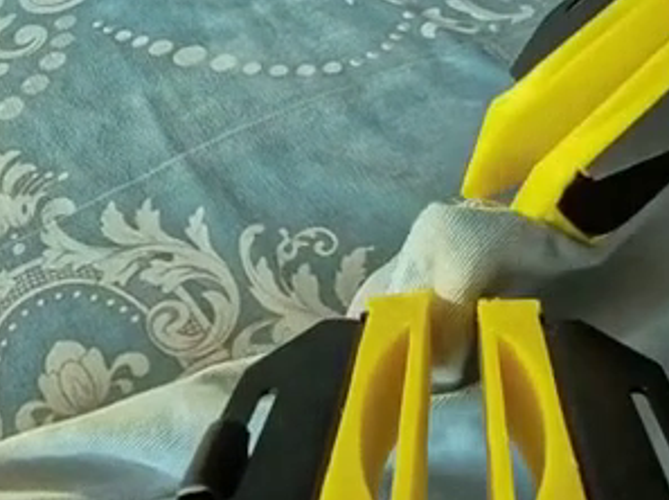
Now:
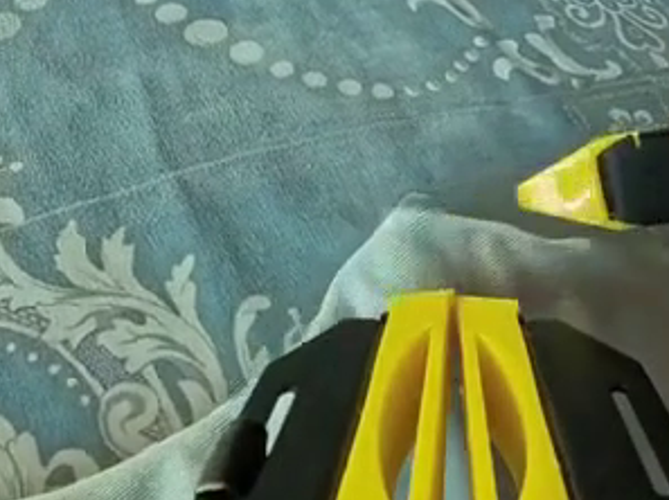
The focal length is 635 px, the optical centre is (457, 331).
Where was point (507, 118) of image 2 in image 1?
[438, 65]
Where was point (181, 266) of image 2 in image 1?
[195, 216]
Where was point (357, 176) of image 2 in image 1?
[319, 130]
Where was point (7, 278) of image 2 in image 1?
[68, 249]
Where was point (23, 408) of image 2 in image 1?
[90, 333]
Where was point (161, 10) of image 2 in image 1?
[152, 47]
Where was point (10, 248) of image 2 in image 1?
[67, 230]
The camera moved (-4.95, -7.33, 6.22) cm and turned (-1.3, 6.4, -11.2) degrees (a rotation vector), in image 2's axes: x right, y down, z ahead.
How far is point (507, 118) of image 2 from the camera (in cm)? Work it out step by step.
In image 1: (438, 65)
Lens distortion: too large to triangulate
Estimated depth ≈ 33.1 cm
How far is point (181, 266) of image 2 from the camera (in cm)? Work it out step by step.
In image 1: (195, 216)
Lens distortion: too large to triangulate
Estimated depth ≈ 24.5 cm
